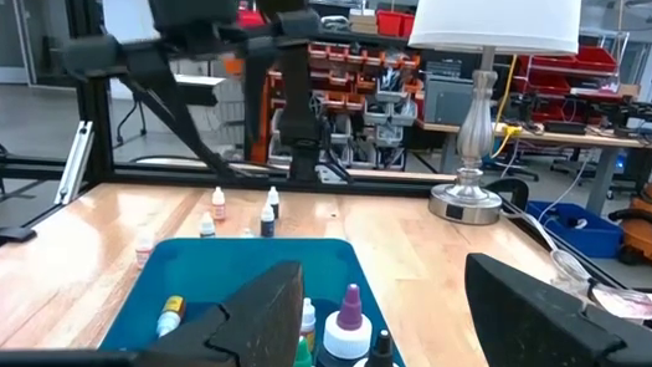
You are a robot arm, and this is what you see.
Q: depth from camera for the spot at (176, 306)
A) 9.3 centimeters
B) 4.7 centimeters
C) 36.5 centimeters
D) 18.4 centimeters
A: C)
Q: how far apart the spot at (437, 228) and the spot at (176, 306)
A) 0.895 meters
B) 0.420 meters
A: B)
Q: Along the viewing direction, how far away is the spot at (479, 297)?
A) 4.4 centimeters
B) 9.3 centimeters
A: B)
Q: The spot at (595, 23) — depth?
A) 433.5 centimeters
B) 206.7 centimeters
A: A)
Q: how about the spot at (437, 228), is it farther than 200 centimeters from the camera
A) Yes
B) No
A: B)
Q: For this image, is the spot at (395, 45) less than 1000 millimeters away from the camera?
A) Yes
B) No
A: B)
